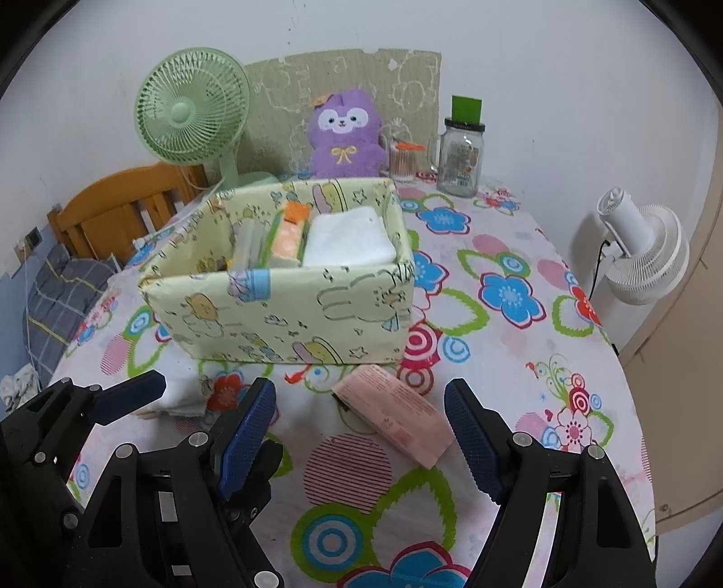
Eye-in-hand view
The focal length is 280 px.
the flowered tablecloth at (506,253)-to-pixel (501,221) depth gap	0.063 metres
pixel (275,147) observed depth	0.534 metres
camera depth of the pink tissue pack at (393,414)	0.181 metres
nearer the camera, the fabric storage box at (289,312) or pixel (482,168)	The fabric storage box at (289,312)
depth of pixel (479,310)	0.258 metres
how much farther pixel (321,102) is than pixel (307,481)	0.262 metres
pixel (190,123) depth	0.296 metres
